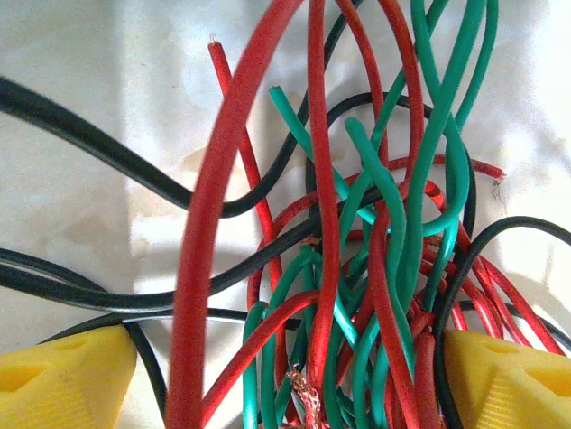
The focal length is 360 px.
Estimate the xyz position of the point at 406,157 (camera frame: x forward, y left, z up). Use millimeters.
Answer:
(107, -36, 17)

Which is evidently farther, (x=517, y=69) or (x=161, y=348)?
(x=517, y=69)

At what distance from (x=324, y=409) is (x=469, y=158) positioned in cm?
8.4

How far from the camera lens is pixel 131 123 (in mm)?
96

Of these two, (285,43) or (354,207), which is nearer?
(354,207)

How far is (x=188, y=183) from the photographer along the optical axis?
98 mm

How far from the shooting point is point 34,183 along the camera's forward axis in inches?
3.56

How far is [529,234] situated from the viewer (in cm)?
12.0

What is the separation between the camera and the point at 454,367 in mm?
87

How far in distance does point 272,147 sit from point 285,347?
0.181ft

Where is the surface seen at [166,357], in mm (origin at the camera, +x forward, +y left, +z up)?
(96, 33, -39)

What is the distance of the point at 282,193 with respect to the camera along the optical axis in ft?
0.340

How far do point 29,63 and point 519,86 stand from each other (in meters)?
0.149

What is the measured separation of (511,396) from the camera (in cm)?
6.6

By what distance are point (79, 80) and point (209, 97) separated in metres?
0.034

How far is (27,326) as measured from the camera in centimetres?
8.9
